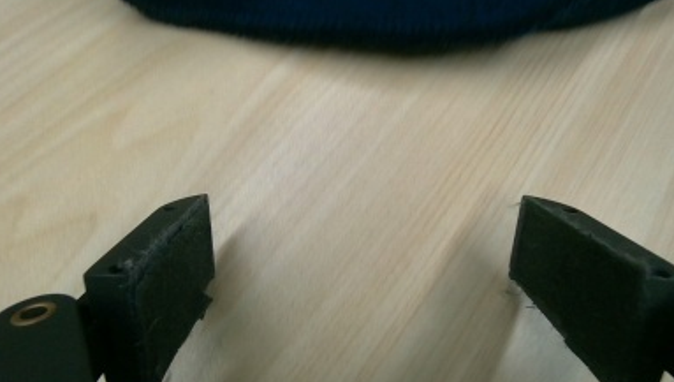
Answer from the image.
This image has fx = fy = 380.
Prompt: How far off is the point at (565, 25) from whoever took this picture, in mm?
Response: 143

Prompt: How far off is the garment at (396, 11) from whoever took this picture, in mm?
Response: 133

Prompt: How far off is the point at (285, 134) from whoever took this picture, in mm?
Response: 123

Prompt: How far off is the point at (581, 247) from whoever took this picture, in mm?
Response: 72

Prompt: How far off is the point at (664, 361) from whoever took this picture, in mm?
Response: 63

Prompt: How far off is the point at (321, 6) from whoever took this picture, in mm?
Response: 134

